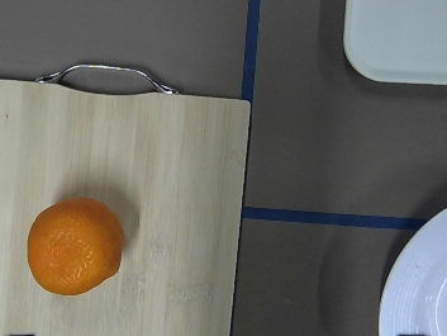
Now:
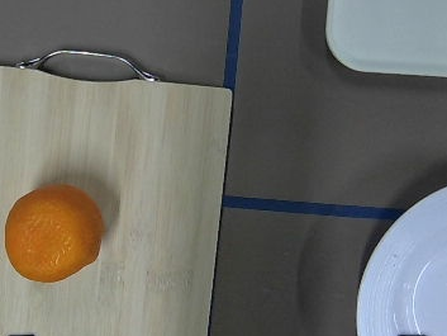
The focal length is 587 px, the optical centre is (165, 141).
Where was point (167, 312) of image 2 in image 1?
[188, 323]
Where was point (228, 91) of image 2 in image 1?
[246, 103]
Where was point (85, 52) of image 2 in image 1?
[104, 66]
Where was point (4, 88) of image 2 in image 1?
[24, 102]
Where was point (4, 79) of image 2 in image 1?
[24, 93]
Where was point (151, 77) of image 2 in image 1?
[169, 90]
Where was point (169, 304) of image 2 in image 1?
[189, 316]
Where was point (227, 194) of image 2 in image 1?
[246, 205]
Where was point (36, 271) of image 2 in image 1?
[58, 285]
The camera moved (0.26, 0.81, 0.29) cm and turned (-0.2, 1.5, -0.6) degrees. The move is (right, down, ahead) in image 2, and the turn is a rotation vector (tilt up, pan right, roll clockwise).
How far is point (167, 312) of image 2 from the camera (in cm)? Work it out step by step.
Same point in image 1: (188, 323)
Lens distortion: small
Without the rotation = (188, 323) rotated by (0.2, -1.5, 0.6) degrees = (171, 321)
Parallax in y = 321 - 312 = 9 px, too small to triangulate
Depth ~ 49.2 cm
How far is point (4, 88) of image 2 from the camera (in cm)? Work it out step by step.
Same point in image 1: (24, 102)
Lens distortion: small
Without the rotation = (24, 102) rotated by (0.2, -1.5, 0.6) degrees = (8, 98)
Parallax in y = 98 - 88 = 10 px
Pixels from centre = 98 - 141 = -43 px
Depth = (focal length * move down - pixels from centre * move ahead) / parallax = (587 * 0.81 - (-43) * 0.29) / 10 = (475.47 - (-12.47)) / 10 = 487.94 / 10 = 48.8 cm
